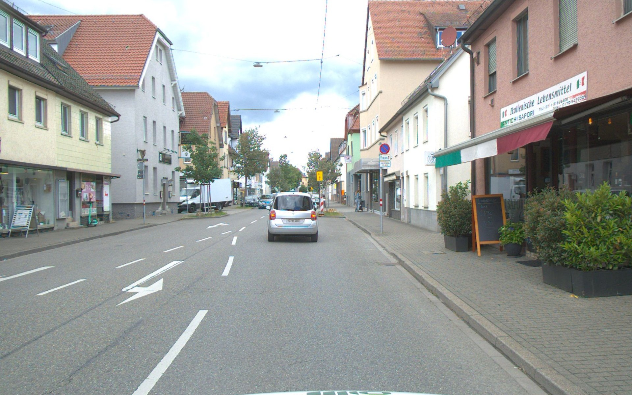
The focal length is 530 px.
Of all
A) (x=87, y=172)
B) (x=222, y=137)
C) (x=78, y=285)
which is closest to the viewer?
(x=78, y=285)

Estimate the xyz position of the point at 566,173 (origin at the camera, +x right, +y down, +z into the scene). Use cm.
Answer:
(462, -37, 998)

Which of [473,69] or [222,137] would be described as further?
[222,137]

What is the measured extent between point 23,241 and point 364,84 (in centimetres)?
3199

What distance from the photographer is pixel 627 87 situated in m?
7.88

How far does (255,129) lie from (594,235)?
5675 centimetres

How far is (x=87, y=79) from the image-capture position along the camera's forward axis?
33.5 m

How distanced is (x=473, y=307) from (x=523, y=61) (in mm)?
7341

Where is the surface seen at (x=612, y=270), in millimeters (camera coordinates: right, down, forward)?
(3944, 986, 7194)

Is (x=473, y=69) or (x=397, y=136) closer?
(x=473, y=69)

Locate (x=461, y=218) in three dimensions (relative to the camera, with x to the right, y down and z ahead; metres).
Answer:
(3.48, 0.56, 13.16)

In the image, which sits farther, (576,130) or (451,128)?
(451,128)

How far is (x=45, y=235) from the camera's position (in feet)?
67.2

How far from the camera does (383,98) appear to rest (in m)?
35.8

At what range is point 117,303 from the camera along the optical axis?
7455 millimetres

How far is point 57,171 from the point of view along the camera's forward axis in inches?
896

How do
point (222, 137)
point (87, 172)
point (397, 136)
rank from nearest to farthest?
point (87, 172) → point (397, 136) → point (222, 137)

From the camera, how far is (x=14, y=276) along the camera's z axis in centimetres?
1071

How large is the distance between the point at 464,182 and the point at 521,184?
262 inches

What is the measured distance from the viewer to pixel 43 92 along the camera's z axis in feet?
71.5

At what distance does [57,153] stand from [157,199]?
15.1 metres

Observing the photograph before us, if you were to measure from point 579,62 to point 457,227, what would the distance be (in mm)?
5089

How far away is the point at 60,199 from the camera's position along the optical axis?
22.9 m
